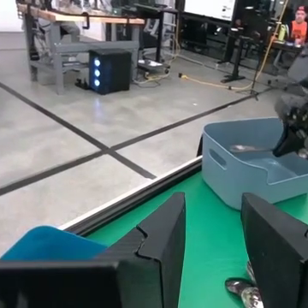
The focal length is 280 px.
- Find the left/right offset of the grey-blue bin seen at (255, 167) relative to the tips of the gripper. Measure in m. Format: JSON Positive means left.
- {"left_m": -0.100}
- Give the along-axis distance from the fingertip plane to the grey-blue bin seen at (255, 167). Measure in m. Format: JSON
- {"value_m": 0.334}
